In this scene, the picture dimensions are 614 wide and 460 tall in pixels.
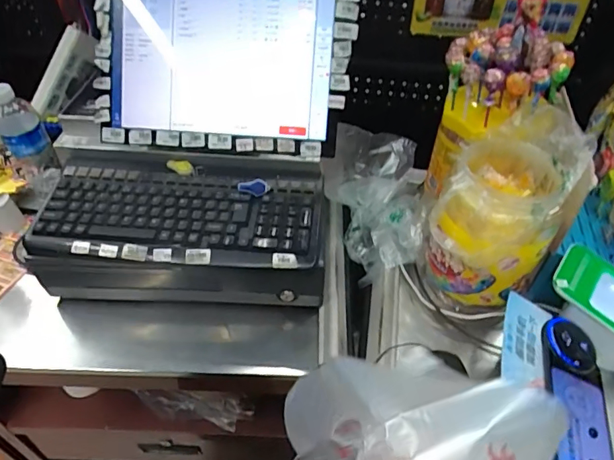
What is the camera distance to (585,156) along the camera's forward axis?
21.74 inches

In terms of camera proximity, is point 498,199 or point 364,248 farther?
point 364,248

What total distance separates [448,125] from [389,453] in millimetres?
511

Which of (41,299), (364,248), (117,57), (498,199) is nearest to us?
(498,199)

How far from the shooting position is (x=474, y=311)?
2.111ft

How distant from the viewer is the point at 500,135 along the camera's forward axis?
0.599 m

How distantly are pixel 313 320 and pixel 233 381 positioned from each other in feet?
0.471

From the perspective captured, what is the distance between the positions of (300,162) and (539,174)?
31.4 centimetres

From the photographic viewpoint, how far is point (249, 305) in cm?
68.5

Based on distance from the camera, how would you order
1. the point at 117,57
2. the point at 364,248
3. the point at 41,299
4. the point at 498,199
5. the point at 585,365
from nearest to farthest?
the point at 498,199 → the point at 585,365 → the point at 117,57 → the point at 364,248 → the point at 41,299

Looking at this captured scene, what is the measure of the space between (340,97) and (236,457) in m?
0.658

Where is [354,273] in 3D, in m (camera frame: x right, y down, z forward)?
(0.079, 0.073, 0.779)

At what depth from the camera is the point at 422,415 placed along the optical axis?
0.984ft

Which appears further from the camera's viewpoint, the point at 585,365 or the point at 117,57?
the point at 117,57

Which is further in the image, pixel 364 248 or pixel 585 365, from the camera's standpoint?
pixel 364 248

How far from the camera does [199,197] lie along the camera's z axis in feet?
2.136

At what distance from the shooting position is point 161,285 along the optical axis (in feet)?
2.154

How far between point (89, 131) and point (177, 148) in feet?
0.488

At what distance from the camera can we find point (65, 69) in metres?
0.926

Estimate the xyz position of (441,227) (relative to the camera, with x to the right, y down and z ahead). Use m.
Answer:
(0.168, -0.003, 0.577)

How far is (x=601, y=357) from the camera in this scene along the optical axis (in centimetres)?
60.6

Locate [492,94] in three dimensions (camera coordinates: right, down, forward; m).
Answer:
(0.234, -0.170, 0.584)

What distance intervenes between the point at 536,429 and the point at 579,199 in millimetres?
349
